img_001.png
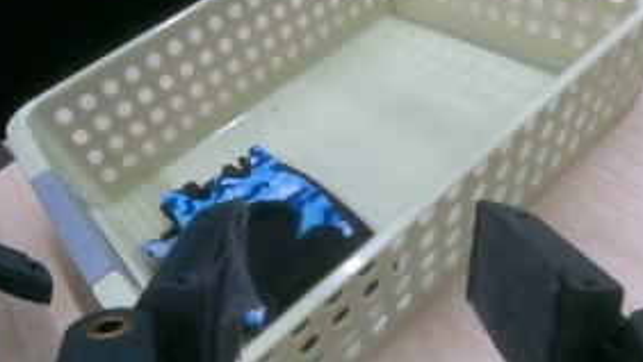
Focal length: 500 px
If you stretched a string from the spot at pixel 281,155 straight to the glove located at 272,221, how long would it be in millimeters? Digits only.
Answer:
74
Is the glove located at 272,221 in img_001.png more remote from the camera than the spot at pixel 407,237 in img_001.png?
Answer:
Yes
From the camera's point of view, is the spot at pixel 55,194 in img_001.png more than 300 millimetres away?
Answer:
No
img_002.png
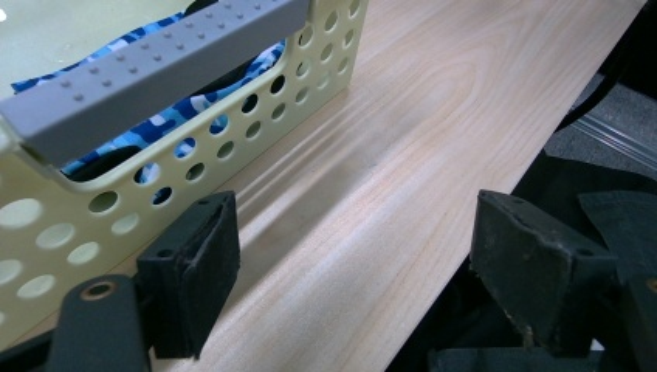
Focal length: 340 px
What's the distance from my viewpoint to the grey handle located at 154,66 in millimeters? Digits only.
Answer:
73
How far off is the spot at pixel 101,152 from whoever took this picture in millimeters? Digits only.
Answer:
123
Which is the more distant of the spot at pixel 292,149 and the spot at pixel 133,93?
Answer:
spot at pixel 292,149
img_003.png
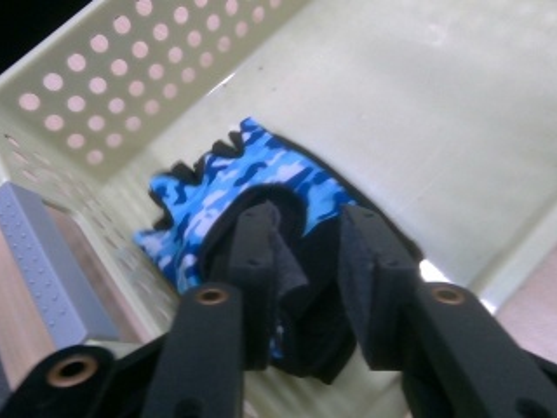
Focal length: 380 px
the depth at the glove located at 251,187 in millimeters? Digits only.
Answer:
177
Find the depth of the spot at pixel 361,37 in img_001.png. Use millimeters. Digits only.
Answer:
382
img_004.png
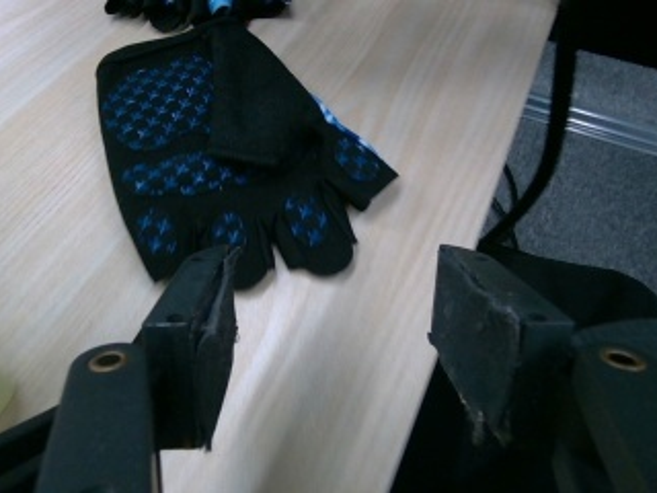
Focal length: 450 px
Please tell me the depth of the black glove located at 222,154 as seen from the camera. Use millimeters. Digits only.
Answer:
158
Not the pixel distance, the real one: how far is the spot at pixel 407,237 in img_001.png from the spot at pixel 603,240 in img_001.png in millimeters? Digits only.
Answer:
117
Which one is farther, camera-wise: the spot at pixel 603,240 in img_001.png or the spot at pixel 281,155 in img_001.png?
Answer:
spot at pixel 281,155 in img_001.png
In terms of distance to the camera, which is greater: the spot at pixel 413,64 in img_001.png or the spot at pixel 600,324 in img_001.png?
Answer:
spot at pixel 413,64 in img_001.png
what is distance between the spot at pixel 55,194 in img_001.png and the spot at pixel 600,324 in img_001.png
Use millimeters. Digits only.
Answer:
206
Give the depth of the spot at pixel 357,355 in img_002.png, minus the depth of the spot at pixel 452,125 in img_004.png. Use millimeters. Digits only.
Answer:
-72
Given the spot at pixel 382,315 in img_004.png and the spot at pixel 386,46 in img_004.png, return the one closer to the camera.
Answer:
spot at pixel 382,315 in img_004.png
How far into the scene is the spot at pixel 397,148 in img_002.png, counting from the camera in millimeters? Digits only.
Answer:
174
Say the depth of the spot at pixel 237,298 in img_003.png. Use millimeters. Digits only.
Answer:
70
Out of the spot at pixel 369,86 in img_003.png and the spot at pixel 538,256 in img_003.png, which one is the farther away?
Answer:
spot at pixel 369,86 in img_003.png
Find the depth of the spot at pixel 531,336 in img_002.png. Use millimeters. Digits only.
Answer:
73
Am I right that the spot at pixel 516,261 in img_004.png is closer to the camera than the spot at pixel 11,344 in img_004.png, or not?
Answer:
No
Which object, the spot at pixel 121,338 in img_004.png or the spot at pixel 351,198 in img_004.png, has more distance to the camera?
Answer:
spot at pixel 351,198 in img_004.png
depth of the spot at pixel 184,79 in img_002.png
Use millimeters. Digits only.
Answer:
81
